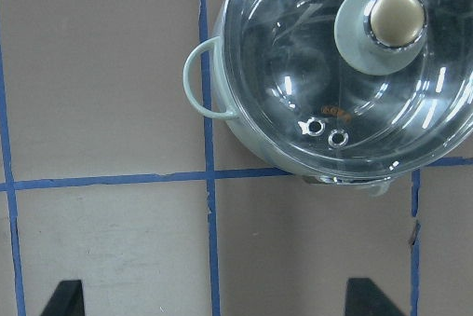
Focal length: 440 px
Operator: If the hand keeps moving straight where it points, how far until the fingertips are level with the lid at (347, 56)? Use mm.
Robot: 202 millimeters from the fingertips.
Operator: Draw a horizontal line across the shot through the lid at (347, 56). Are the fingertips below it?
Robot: Yes.
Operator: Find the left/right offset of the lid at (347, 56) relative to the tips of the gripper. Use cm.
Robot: 11.0 centimeters right, more or less.
